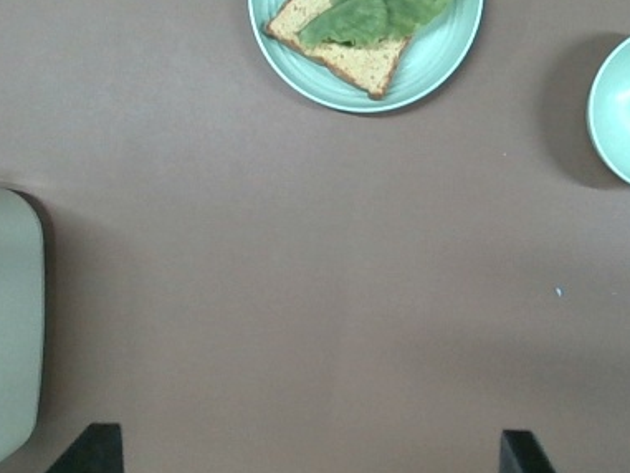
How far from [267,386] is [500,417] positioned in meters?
0.21

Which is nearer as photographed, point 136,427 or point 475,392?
point 475,392

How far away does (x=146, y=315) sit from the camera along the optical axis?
60.2 centimetres

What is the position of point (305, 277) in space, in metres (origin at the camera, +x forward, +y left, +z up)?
(0.583, 0.008, -0.036)

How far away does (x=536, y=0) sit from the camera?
0.54m

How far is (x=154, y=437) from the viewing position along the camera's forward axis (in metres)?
0.61

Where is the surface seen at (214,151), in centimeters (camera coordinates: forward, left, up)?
(58.0, 9.0, 7.6)

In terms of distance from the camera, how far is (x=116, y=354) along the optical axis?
1.997ft

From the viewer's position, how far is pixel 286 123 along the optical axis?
0.57m

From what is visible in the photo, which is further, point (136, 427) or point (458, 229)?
point (136, 427)

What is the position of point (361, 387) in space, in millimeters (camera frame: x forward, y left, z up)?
(587, -43, -138)

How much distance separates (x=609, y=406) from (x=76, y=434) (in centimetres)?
49.4

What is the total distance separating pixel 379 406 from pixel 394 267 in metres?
0.13

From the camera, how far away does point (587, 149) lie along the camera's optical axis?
545mm

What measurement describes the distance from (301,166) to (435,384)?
231 mm

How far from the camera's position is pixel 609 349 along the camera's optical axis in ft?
1.84

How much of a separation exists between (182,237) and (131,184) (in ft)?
0.22

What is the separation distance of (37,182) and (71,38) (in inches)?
5.28

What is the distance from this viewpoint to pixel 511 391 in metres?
0.57

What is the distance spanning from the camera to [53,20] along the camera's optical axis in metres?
0.58
